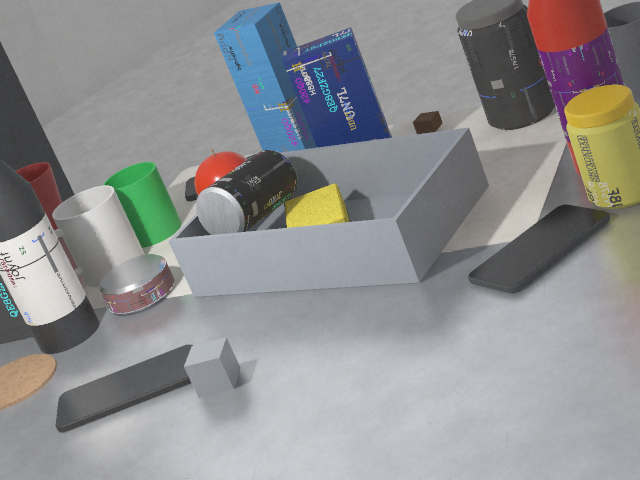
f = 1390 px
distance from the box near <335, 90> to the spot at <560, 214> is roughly 0.35m
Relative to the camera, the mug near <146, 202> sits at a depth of 1.76m.
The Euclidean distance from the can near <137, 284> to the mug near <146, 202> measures 0.19m.
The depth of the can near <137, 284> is 1.60m.
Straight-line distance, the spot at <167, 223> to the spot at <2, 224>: 0.30m.
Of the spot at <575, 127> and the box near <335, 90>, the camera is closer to the spot at <575, 127>.
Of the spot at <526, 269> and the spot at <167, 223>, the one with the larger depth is the spot at <167, 223>.
